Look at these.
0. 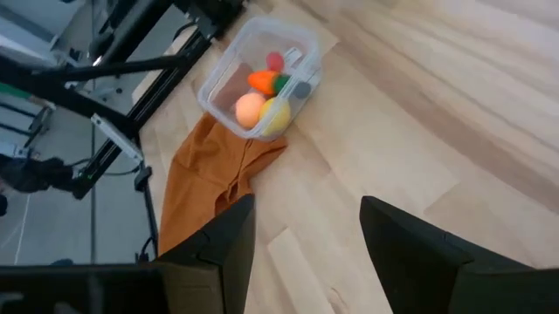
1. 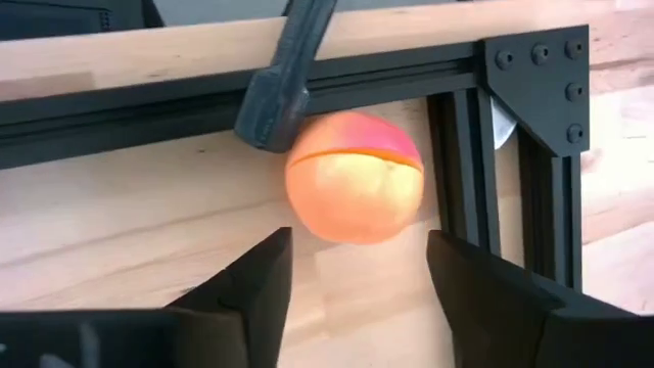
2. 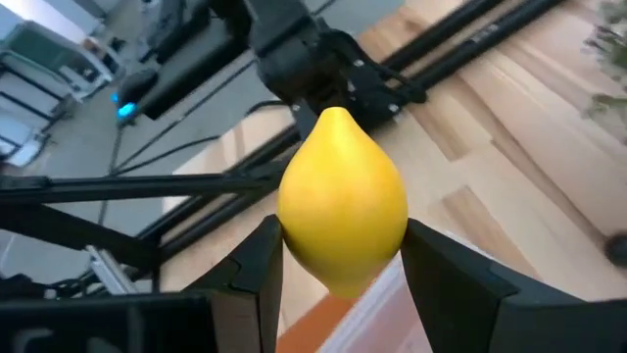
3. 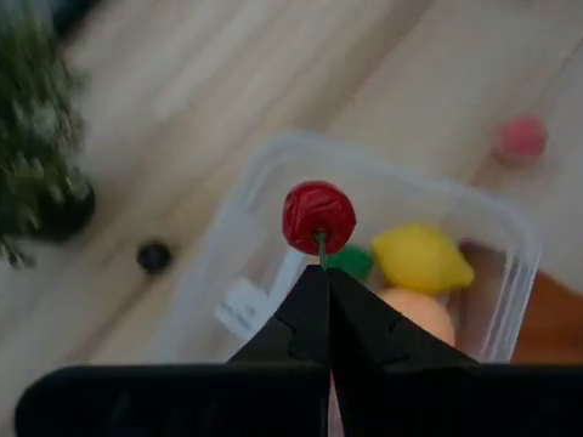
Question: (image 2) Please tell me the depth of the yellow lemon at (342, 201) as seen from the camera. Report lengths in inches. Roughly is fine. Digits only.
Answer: 4

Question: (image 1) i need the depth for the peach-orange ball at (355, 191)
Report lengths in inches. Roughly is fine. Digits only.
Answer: 4

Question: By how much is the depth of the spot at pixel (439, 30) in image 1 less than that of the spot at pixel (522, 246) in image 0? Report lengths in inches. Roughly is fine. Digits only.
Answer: 3

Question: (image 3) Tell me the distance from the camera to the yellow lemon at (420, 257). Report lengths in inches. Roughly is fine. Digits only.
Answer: 9

